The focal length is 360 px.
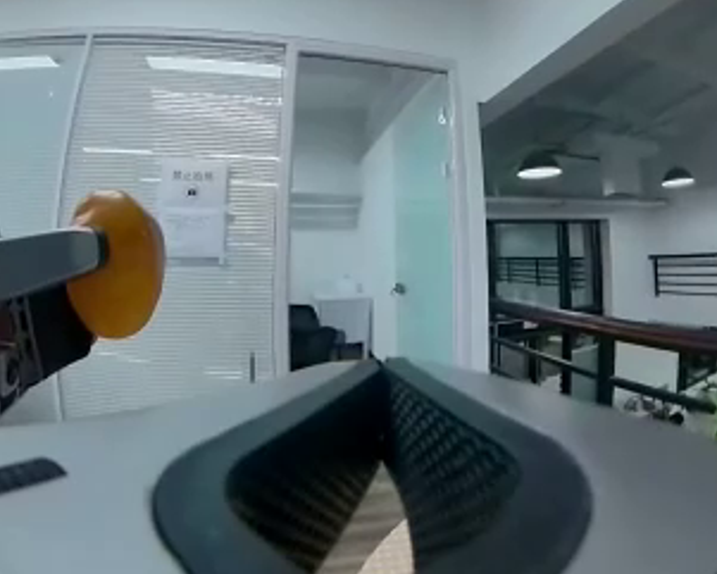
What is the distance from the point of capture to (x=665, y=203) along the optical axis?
216.07 inches

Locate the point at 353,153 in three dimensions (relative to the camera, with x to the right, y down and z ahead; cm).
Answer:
(-3.8, -88.1, 227.0)

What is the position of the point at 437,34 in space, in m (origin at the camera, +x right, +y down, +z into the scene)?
(0.462, -1.473, 1.733)

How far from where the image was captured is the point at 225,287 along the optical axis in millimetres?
1675

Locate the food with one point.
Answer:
(120,265)

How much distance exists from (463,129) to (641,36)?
9.603 ft

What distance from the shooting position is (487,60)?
174.2 centimetres

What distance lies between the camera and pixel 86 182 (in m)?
1.482

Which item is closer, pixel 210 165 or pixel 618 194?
pixel 210 165

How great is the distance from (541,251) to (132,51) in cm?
713.2

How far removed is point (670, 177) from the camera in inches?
176.93

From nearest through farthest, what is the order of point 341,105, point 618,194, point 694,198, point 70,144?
point 70,144 < point 341,105 < point 618,194 < point 694,198

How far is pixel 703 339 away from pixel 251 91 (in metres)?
2.142

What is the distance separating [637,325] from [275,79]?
1982 millimetres

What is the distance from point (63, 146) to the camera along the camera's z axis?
56.35 inches

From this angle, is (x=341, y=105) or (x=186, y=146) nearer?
(x=186, y=146)

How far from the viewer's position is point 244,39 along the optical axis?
153.3 centimetres

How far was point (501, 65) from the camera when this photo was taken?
5.311 ft
